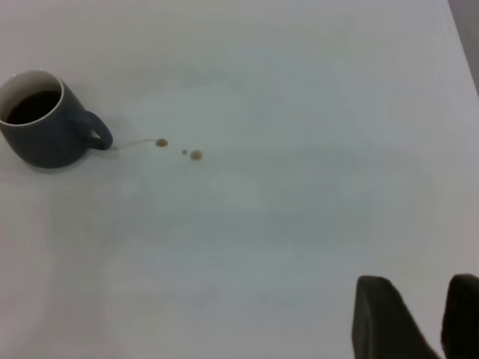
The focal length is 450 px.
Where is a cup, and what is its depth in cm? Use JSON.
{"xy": [47, 126], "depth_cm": 50.0}
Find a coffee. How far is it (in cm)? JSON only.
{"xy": [37, 105], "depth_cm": 53.5}
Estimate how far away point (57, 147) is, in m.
0.532
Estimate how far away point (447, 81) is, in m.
0.622
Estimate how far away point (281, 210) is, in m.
0.527
